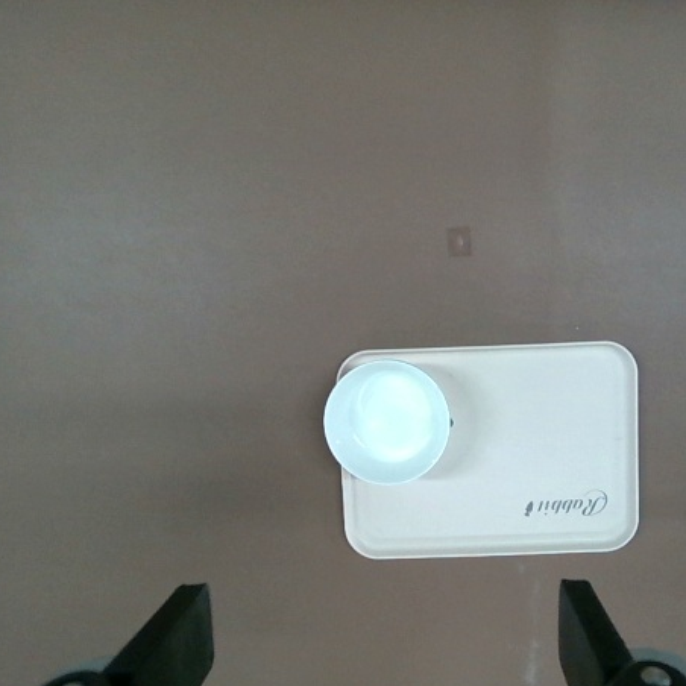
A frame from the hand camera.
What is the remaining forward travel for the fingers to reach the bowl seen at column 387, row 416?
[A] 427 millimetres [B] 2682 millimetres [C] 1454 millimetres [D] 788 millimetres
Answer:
A
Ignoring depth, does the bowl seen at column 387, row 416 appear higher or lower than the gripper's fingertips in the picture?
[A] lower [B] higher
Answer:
B
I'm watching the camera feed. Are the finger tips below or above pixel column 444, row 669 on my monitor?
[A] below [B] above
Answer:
B
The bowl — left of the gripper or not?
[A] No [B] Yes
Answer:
B
